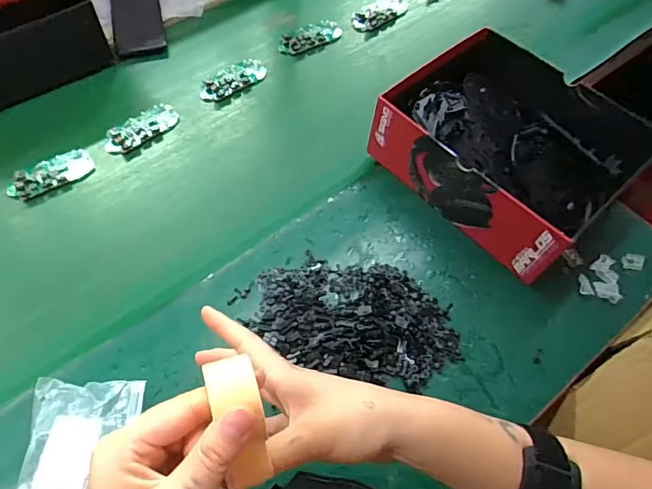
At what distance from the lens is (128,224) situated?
1.725 ft

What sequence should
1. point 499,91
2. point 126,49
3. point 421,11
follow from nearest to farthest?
point 499,91, point 126,49, point 421,11

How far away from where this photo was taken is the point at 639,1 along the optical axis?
76.9cm

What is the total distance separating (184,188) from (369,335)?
11.10 inches

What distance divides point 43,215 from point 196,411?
40.0cm

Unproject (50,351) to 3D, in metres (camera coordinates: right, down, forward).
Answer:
(-0.266, 0.103, 0.439)

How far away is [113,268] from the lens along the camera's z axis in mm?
495

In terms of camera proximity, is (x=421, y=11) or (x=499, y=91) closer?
(x=499, y=91)

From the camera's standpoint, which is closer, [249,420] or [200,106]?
[249,420]

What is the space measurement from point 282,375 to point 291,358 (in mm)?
131

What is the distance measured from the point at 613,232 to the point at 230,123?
0.467 meters

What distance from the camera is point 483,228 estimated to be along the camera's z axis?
0.505 m

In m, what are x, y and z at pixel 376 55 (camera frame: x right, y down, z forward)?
(0.072, -0.274, 0.695)

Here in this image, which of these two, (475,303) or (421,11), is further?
(421,11)

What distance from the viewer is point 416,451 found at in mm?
293

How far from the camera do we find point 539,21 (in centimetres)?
75.1

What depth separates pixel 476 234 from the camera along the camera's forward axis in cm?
52.0

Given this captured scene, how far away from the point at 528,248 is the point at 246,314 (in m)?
0.284

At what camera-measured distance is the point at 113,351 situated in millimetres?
445

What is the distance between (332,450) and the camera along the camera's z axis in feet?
0.924

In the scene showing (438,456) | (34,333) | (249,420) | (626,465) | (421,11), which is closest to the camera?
(249,420)

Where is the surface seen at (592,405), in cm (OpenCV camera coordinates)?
(24.7, 15.0, 45.9)

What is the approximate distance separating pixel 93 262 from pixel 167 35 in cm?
39.5
